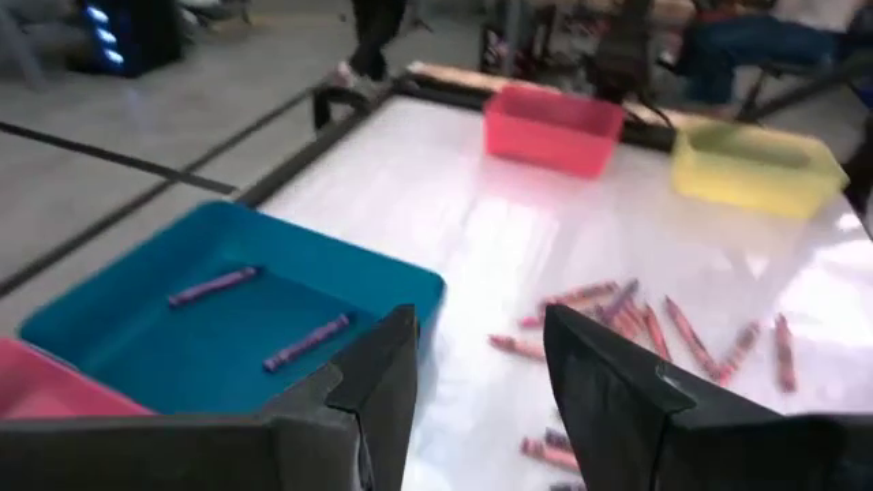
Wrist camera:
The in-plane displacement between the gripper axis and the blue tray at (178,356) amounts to 23 centimeters left and 15 centimeters down.
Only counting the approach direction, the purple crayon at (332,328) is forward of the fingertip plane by 25 centimeters.
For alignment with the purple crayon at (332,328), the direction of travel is left.
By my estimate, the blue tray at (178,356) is 36 centimeters from the camera.
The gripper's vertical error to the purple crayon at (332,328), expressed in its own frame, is 14 centimeters down.
